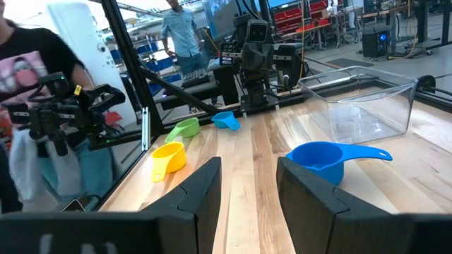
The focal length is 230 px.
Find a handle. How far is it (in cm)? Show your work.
Location: (355, 152)
Endpoints: (342, 152), (388, 152)
Apparent size = 388 - 342 = 46 px
True size ≈ 6.4 cm
Distance from the camera = focal length * true size / apparent size = 230 * 6.4 / 46 = 32.0 cm
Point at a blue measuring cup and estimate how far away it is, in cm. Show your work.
Location: (224, 121)
Endpoints: (212, 121), (237, 121)
Apparent size = 237 - 212 = 25 px
True size ≈ 7.6 cm
Distance from the camera = focal length * true size / apparent size = 230 * 7.6 / 25 = 69.9 cm
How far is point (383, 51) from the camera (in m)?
3.711
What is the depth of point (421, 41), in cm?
370.6
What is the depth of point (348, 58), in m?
3.789
